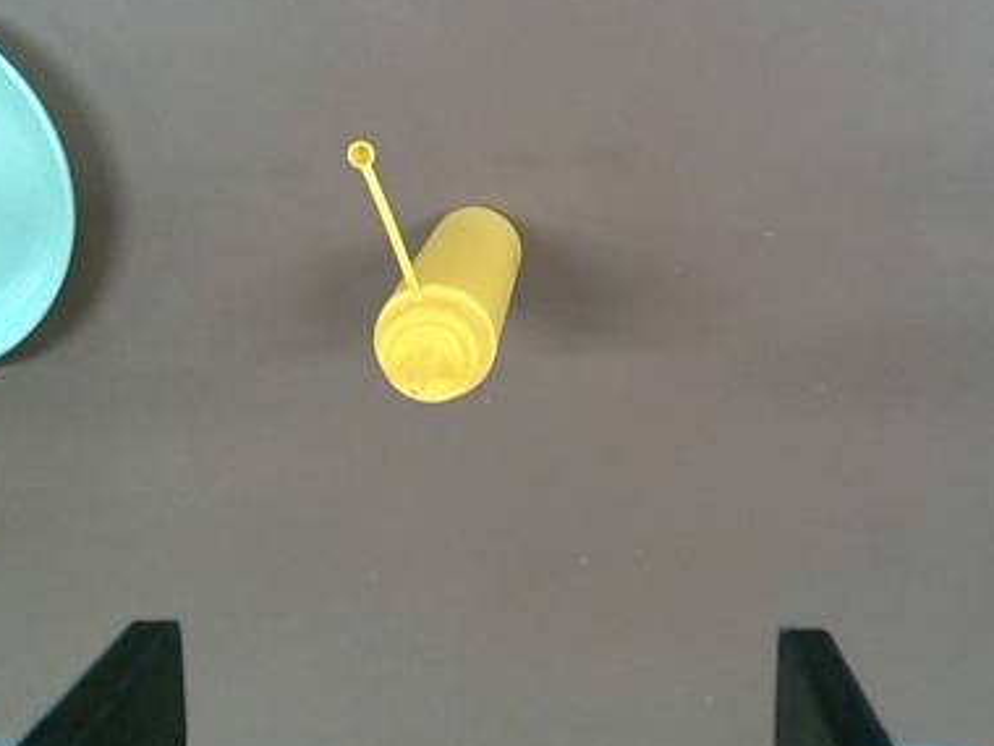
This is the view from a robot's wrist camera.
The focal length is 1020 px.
### How far in the gripper's pointing direction does the yellow squeeze bottle lie beyond the fingertips?
Something like 217 millimetres.

### From the end effector's own viewpoint, up or down to point at the yellow squeeze bottle?
Head up to aim at the yellow squeeze bottle.

### how far left or right do the fingers have to go to be in line with the yellow squeeze bottle
It comes to 30 millimetres to the left.

